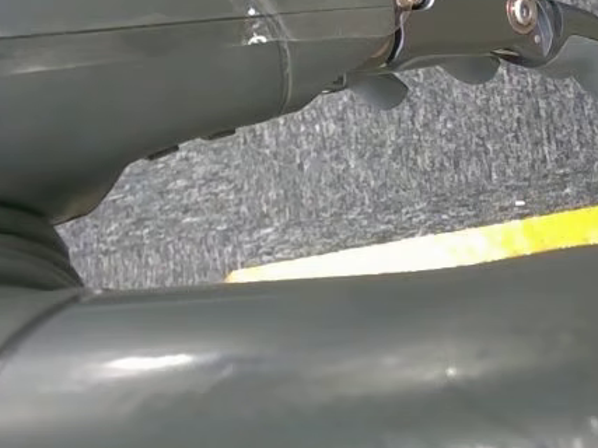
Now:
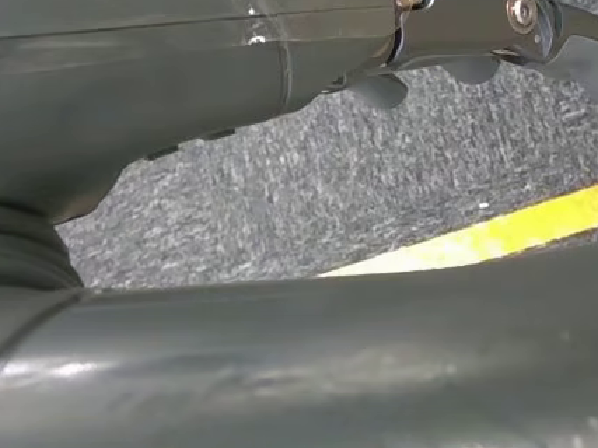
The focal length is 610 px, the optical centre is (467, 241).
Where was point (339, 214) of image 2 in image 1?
[369, 192]
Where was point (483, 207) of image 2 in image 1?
[519, 205]
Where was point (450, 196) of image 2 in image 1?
[486, 189]
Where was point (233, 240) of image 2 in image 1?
[257, 203]
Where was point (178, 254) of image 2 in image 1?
[200, 209]
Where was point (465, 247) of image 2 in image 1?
[494, 242]
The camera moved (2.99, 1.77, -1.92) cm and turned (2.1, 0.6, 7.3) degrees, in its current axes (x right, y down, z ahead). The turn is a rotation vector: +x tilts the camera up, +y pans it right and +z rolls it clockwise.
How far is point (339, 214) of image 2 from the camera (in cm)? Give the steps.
Match in image 1: (369, 192)
Lens distortion: small
With the camera's turn undone = (369, 192) rotated by (-2.1, -0.6, -7.3) degrees = (359, 228)
Parallax in x = 359 - 339 = 20 px
Pixels from centre = 359 - 467 = -108 px
Depth = (focal length * move right - pixels from centre * move ahead) / parallax = (610 * 2.99 - (-108) * (-1.92)) / 20 = (1823.9 - 207.36) / 20 = 1616.54 / 20 = 80.8 cm
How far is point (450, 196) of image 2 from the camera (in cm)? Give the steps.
Match in image 1: (486, 189)
Lens distortion: small
With the camera's turn undone = (486, 189) rotated by (-2.1, -0.6, -7.3) degrees = (474, 210)
Parallax in x = 474 - 450 = 24 px
Pixels from centre = 474 - 467 = 7 px
Depth = (focal length * move right - pixels from centre * move ahead) / parallax = (610 * 2.99 - 7 * (-1.92)) / 24 = (1823.9 - (-13.44)) / 24 = 1837.34 / 24 = 76.6 cm
